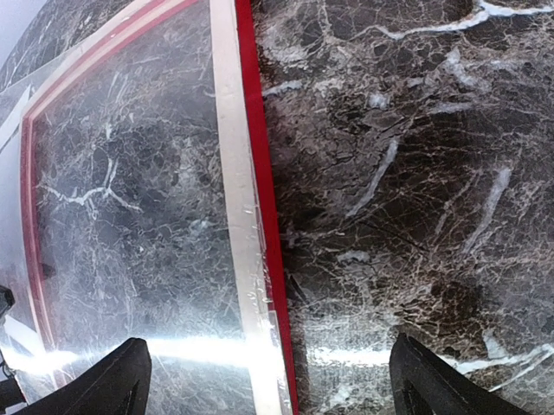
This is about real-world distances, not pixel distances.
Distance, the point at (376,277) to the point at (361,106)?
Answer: 3.1 inches
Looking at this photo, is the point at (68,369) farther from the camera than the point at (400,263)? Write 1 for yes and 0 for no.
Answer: 1
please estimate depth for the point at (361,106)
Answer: 5.0 inches
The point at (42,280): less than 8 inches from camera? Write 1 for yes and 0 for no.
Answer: 0
